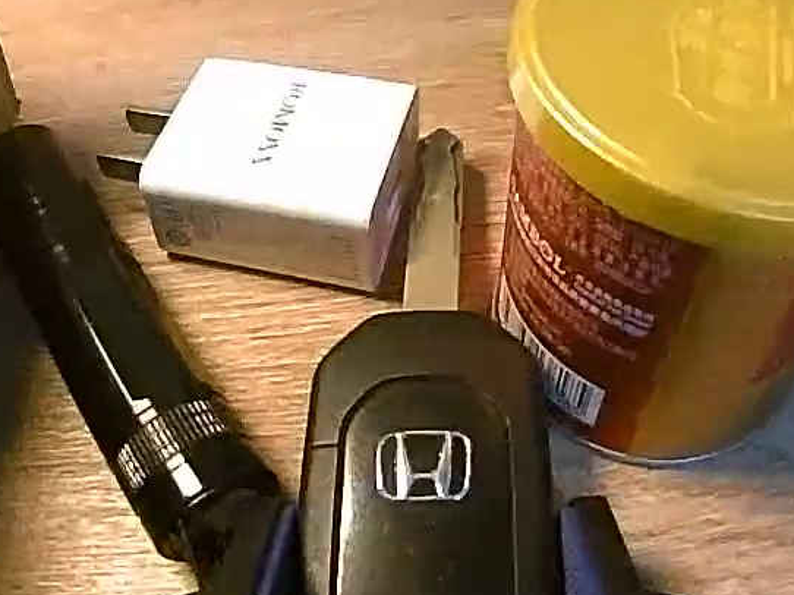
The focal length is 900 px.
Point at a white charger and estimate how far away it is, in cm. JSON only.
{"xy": [277, 170], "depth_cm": 14.7}
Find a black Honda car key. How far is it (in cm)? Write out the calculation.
Pixel: (424, 515)
Opposite edges: (306, 450), (547, 450)
Span in pixels = 547 - 306 = 241 px
True span: about 3.3 cm
Depth = focal length * true span / span in pixels = 900 * 3.3 / 241 = 12.3 cm
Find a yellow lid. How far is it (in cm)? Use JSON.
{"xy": [702, 192], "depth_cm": 9.1}
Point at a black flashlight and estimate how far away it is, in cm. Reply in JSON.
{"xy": [101, 309], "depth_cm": 13.4}
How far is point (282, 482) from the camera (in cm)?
13.5
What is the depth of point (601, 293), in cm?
11.1
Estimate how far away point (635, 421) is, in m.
0.128
